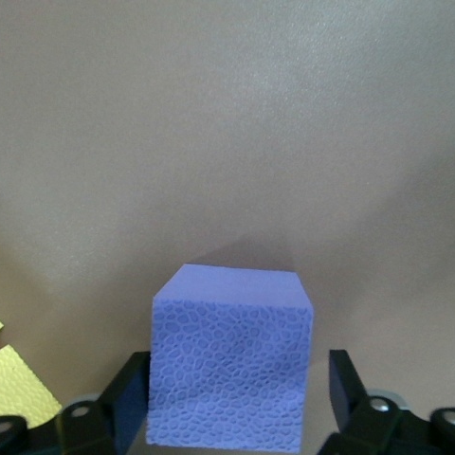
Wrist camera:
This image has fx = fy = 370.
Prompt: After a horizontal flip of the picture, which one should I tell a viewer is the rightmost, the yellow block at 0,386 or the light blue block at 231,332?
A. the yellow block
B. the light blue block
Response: A

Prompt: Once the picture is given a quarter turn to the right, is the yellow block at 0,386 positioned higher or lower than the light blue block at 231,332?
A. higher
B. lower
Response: A

